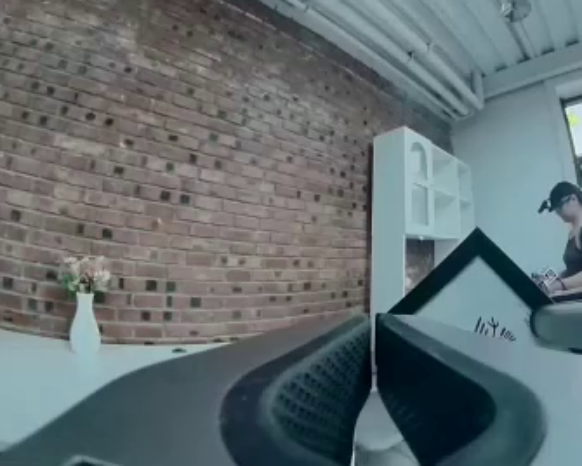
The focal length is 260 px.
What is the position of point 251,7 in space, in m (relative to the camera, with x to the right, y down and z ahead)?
(-0.325, -1.291, 1.262)

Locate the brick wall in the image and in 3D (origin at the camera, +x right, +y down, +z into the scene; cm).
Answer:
(131,148), at (-67.2, -31.5, 103.8)

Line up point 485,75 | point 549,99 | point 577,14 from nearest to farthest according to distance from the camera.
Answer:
point 577,14
point 549,99
point 485,75

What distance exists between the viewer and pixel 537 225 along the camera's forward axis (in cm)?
162.5

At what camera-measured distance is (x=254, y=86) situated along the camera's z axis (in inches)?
51.17

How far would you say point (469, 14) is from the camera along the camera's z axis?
1.307 meters

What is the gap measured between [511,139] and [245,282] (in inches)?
100.96

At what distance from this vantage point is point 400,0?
1.337 meters

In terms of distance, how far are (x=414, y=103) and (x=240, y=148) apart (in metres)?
1.763

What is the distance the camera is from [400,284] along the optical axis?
1.397m

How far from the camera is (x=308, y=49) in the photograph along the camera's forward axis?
146.6 centimetres

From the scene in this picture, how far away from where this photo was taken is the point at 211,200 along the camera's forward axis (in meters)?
1.209

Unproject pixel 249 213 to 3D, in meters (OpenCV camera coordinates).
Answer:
(-0.200, -0.093, 1.297)

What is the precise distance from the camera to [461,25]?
143.2cm

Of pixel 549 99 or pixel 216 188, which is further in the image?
pixel 549 99

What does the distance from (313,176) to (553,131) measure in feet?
7.384

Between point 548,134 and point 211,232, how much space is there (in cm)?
277.2

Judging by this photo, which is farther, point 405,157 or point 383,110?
point 383,110
